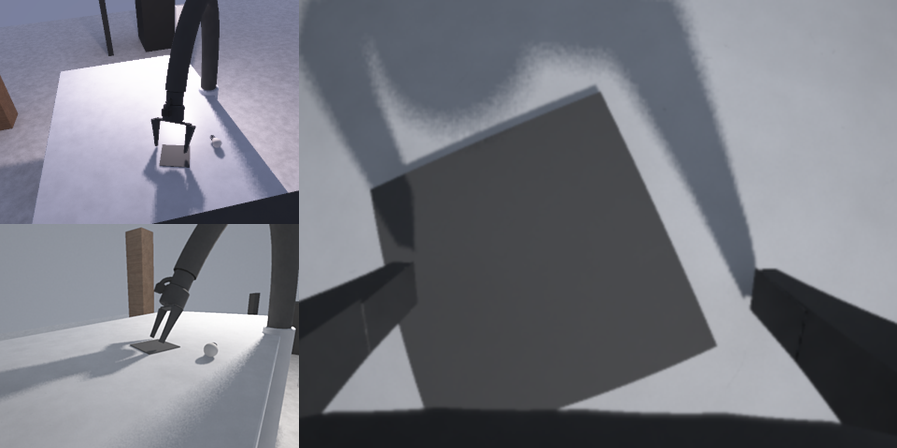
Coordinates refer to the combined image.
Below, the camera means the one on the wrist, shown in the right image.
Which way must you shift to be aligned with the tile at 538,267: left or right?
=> left
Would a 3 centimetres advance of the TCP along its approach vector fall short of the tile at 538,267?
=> no
